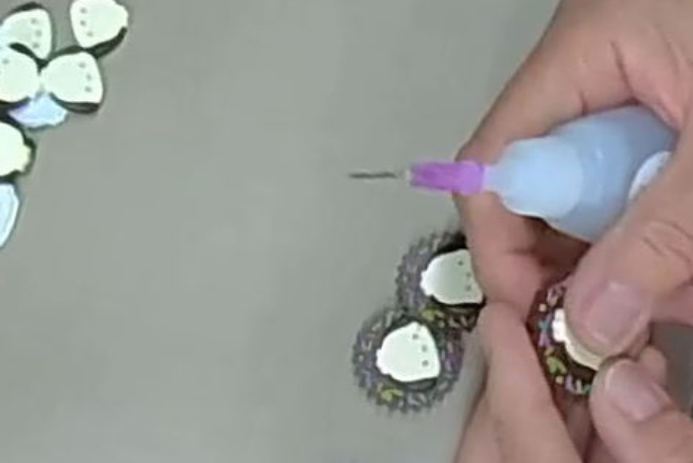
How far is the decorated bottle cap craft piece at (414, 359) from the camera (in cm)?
28.0
